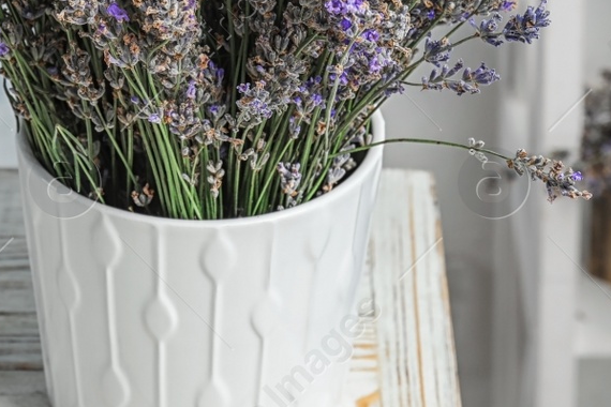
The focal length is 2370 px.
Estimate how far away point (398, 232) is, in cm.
103.7
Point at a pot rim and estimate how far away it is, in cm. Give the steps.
Location: (219, 223)
Opposite edges: (19, 168), (373, 178)
Span in pixels = √((373 - 19)² + (178 - 168)²) = 354 px
Actual span ≈ 12.8 cm
Depth = focal length · actual span / span in pixels = 2370 · 12.8 / 354 = 85.7 cm
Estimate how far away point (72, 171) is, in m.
0.845
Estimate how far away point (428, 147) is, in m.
1.501
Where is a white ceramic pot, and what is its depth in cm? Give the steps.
Location: (196, 327)
Opposite edges: (42, 331), (357, 320)
Span in pixels = √((357 - 42)² + (331 - 320)²) = 315 px
Actual span ≈ 11.3 cm
Depth = focal length · actual span / span in pixels = 2370 · 11.3 / 315 = 85.0 cm
